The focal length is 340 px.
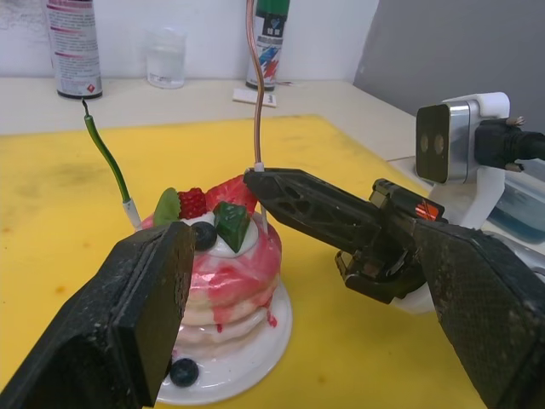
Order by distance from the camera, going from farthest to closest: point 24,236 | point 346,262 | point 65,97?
point 65,97 → point 24,236 → point 346,262

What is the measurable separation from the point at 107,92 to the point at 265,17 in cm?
32.1

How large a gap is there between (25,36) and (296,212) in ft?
1.92

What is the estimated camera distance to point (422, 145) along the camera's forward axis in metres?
0.18

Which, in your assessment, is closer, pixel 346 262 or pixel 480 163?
pixel 480 163

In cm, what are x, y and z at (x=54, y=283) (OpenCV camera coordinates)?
(-14.5, 5.1, 22.2)

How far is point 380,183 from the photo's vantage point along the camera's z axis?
0.19 m

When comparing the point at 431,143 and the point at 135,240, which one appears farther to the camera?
the point at 431,143

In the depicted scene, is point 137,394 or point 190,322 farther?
point 190,322

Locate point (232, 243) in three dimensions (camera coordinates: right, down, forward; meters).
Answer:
(-0.020, 0.019, 0.167)

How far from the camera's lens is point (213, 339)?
17.6cm

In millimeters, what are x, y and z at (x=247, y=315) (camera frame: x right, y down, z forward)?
(-14, 60, 183)

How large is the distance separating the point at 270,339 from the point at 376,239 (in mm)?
92

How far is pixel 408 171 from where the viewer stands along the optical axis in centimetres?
52.3

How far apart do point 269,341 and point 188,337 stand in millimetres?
55

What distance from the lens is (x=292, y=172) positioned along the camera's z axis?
18.0 cm

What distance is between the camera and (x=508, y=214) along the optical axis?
428mm

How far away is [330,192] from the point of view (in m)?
0.18

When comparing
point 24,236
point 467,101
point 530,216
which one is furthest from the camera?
point 530,216

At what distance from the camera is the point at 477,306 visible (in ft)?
0.23

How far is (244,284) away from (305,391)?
0.278 feet

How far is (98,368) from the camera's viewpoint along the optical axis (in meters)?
0.06

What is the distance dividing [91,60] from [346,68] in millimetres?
664
